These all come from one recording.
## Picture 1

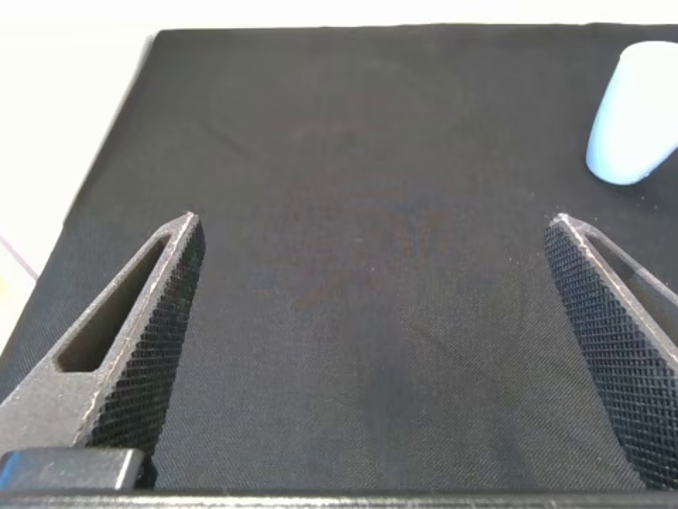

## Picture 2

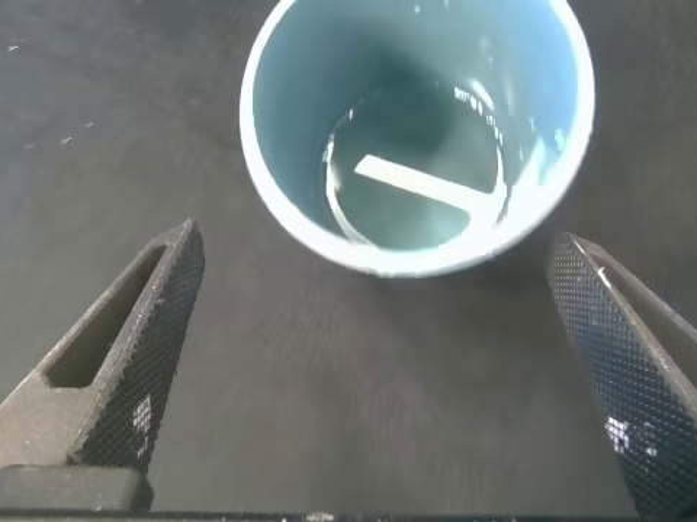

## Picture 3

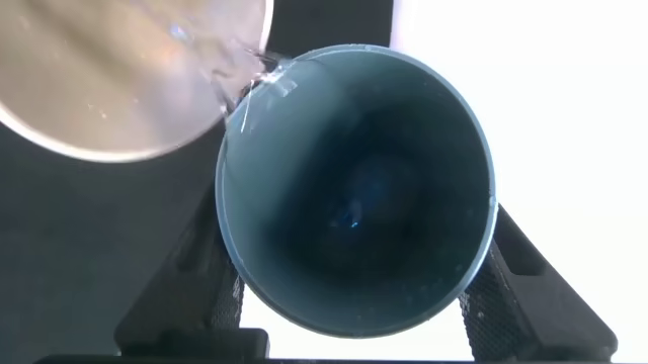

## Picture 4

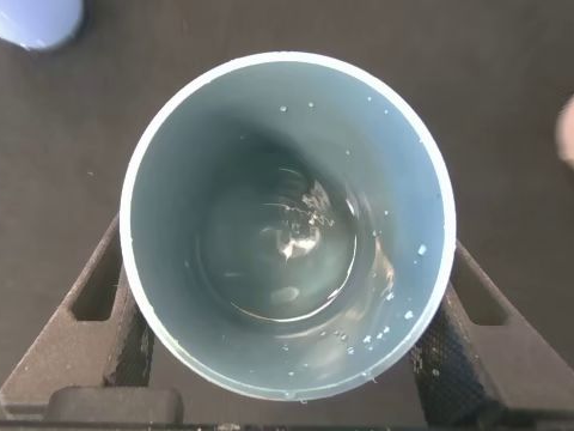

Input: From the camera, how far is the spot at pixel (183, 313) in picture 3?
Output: 70 millimeters
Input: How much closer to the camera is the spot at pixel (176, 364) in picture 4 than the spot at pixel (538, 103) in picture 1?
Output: 287 millimeters
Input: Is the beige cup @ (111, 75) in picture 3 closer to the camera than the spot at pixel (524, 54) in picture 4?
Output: yes
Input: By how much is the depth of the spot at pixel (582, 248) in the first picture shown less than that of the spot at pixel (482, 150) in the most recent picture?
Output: 116 millimeters
